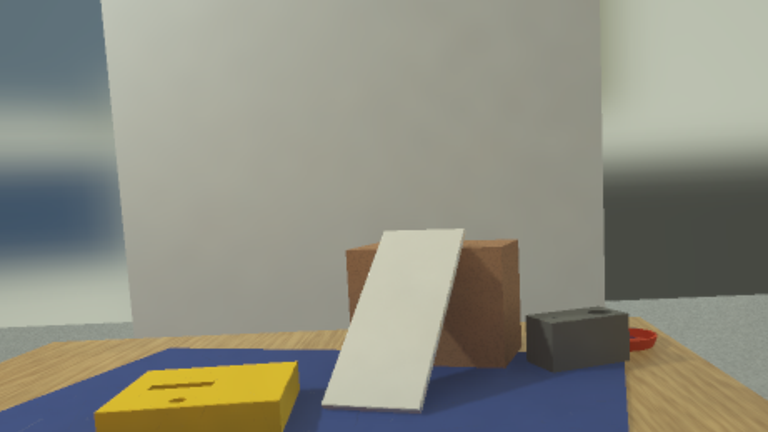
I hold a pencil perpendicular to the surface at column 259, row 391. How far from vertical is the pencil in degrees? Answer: 0
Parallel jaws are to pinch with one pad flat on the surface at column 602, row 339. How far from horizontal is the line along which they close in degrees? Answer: 0
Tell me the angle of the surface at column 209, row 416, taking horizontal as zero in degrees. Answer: 90
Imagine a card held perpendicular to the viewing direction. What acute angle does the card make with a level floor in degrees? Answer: 88
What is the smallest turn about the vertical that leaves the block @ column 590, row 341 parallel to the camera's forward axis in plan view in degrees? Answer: 73
